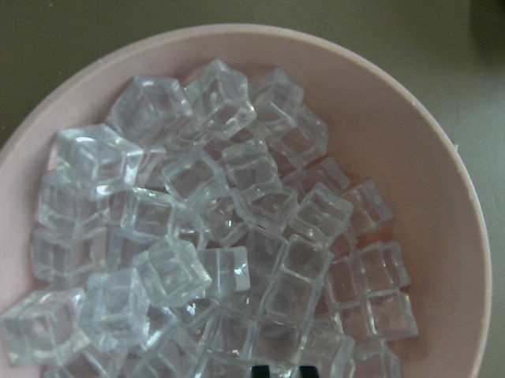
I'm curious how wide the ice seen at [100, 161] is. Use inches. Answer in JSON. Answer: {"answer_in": 1.3}
